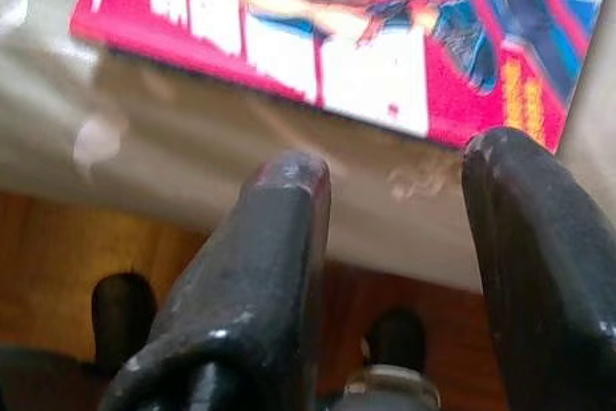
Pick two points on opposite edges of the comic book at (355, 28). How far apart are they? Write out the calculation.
Physical size ≈ 22.7 cm
Edges: (72, 28), (592, 28)
Apparent size = 592 - 72 = 520 px
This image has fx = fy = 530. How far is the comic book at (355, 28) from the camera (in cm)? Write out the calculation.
Distance = focal length * physical size / apparent size = 530 * 22.7 / 520 = 23.1 cm
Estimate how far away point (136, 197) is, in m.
0.279
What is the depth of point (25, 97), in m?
0.250
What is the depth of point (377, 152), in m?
0.235
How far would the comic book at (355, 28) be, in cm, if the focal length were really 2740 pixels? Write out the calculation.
Distance = focal length * physical size / apparent size = 2740 * 22.7 / 520 = 119.6 cm
